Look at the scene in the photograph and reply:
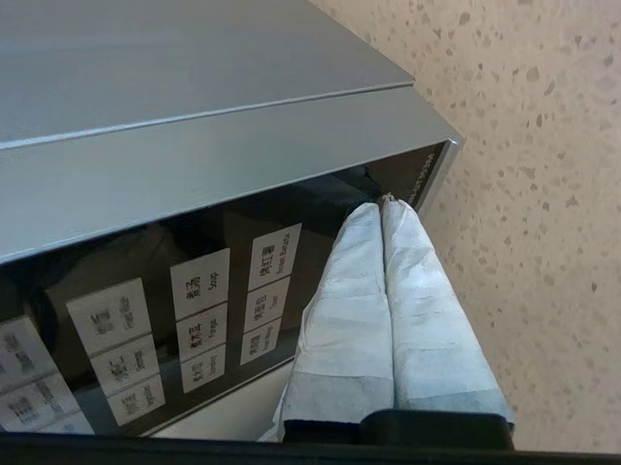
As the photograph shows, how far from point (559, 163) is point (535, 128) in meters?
0.018

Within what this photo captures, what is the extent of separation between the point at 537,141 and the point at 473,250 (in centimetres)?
6.7

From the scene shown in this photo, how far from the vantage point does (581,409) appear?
19.7cm

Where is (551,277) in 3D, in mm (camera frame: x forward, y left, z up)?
(187, -112, -21)

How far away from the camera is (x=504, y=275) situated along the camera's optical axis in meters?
0.207

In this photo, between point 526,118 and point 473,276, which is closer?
point 526,118

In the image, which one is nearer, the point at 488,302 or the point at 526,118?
the point at 526,118

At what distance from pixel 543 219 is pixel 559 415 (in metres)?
0.109

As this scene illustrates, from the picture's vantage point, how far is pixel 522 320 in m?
0.207

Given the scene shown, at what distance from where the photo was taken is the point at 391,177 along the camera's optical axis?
128mm

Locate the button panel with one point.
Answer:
[178,310]

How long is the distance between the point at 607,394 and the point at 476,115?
144 mm

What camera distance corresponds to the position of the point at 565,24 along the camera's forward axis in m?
0.145

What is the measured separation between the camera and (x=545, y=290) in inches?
7.56

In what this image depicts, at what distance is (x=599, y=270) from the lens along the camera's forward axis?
16.8 centimetres

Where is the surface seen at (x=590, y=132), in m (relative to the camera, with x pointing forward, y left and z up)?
(0.153, -0.107, 0.039)

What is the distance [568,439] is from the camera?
0.688 ft
